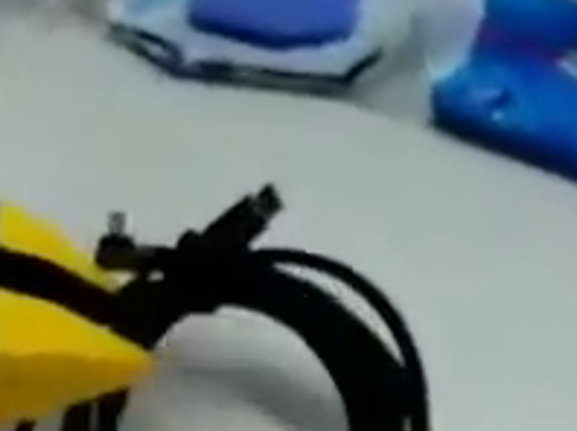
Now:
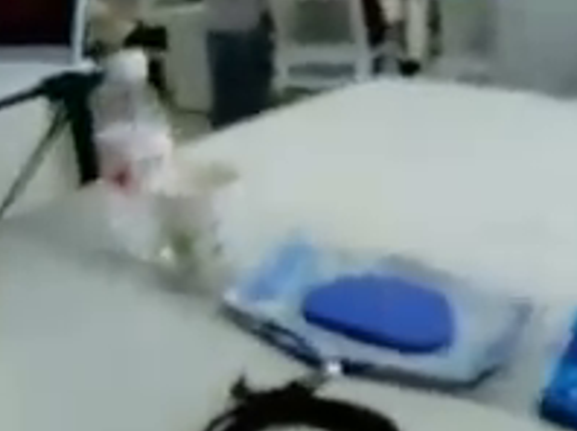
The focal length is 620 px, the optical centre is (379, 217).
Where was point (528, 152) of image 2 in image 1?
out of view
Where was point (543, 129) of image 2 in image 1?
out of view
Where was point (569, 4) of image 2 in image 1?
out of view
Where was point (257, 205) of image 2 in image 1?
out of view
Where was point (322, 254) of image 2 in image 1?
out of view
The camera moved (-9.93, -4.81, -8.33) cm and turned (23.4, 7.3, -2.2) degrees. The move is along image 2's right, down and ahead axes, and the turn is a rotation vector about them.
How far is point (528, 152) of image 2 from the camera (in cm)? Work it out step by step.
In image 1: out of view, so can't triangulate
Estimated depth ≈ 78.7 cm
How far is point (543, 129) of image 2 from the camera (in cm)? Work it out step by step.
In image 1: out of view, so can't triangulate
Estimated depth ≈ 89.2 cm
